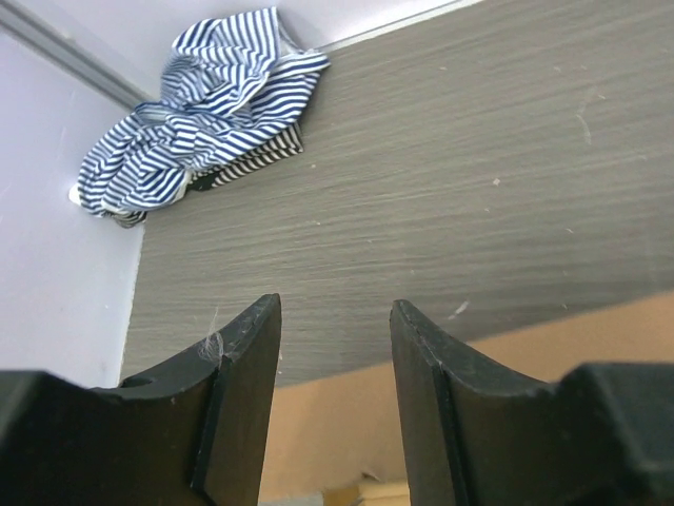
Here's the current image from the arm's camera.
Gripper needs to go left or right to reach the striped cloth at 239,83?

left

Distance from the jaw tips to the striped cloth at 239,83 along the approach axis?

35.4 centimetres

How far ahead of the fingertips, along the gripper's axis, is the cardboard at 333,426?

3.8 centimetres

